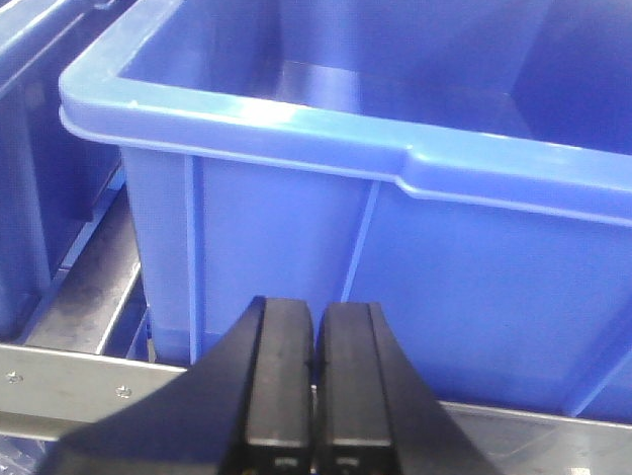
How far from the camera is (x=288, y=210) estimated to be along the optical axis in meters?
0.19

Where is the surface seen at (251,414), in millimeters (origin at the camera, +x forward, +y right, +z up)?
(81, -10, -28)

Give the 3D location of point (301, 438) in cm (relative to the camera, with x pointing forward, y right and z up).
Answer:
(7.9, -0.2, -3.1)

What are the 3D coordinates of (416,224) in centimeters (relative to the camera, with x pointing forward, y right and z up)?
(19.0, 3.8, 0.5)

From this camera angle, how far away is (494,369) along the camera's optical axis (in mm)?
257

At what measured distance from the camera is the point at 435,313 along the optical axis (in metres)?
0.23

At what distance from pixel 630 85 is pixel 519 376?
0.888 feet

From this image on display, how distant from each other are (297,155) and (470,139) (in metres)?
0.06

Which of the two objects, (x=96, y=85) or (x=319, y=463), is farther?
(x=96, y=85)

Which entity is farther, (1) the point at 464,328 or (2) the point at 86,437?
(1) the point at 464,328

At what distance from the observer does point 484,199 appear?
0.17 m

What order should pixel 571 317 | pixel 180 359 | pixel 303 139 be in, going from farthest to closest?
1. pixel 180 359
2. pixel 571 317
3. pixel 303 139

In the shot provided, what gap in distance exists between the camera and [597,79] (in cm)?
43.7

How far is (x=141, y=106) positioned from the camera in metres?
0.15

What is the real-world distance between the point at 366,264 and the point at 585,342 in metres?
0.12

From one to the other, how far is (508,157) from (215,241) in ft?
0.38

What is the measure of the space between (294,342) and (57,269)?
23.5 centimetres

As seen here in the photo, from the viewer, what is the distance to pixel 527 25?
1.828 feet

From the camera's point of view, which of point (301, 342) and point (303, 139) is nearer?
point (301, 342)

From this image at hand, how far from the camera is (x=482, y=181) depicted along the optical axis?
16.2 cm

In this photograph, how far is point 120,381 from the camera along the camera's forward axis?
0.825 feet

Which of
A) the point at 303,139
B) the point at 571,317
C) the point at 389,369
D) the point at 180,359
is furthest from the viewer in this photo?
the point at 180,359

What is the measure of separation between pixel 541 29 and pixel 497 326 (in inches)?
17.57
